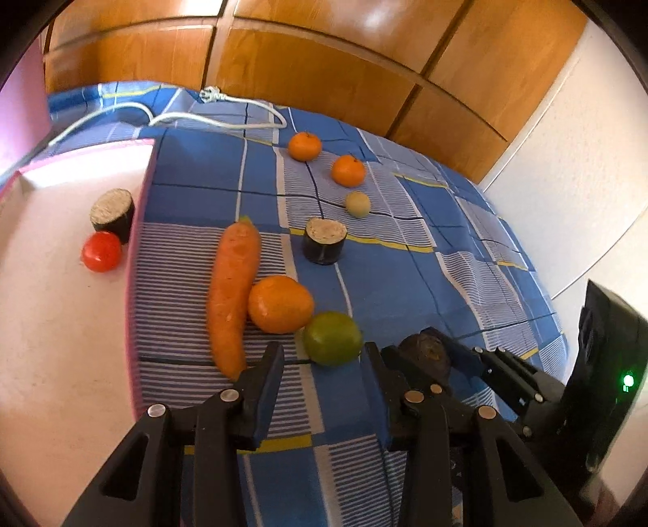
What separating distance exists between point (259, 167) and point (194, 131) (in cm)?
9.7

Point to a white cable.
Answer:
(219, 122)

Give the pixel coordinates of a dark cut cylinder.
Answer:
(112,209)

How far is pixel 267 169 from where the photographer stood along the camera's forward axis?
0.24m

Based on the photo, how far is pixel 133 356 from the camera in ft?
0.29

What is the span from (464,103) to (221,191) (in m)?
0.56

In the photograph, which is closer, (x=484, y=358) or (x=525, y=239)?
(x=484, y=358)

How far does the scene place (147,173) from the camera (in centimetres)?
14.4

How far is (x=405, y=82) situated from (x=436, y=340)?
48.3cm

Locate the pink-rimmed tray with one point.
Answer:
(74,338)

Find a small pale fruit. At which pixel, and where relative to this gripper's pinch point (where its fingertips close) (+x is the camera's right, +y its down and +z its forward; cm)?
(357,204), offset (3.6, -11.2, 10.5)

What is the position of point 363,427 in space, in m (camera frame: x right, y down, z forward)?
(0.025, 0.085, 0.127)

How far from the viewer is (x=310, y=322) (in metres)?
0.14

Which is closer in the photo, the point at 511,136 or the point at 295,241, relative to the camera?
the point at 295,241

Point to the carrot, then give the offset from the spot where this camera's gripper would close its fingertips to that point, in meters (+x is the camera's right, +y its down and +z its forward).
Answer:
(233,296), offset (-0.047, -0.027, -0.003)

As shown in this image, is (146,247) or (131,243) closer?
(131,243)

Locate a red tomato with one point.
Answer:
(101,251)

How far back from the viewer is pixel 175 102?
24.7 cm

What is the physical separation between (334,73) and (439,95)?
9.25 inches

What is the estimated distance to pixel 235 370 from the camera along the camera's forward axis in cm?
11.5

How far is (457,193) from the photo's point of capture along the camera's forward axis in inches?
16.57

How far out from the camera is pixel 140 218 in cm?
13.3

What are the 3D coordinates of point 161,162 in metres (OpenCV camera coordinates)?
(-0.158, -0.118, 0.188)
